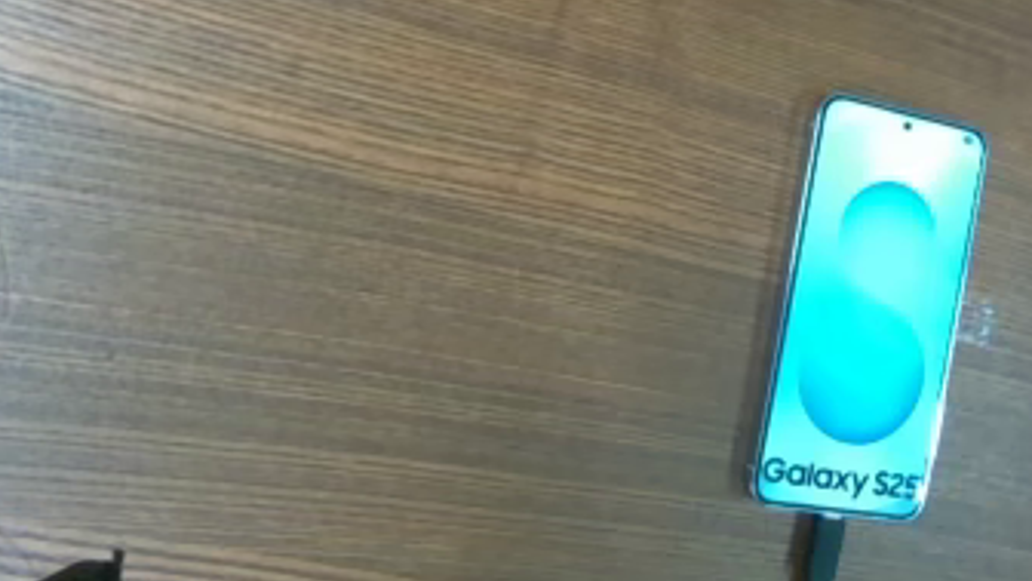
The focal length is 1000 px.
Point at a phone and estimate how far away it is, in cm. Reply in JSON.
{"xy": [852, 419], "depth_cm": 35.6}
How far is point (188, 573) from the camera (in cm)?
29.9
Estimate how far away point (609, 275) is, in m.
0.335
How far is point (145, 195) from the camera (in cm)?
29.1
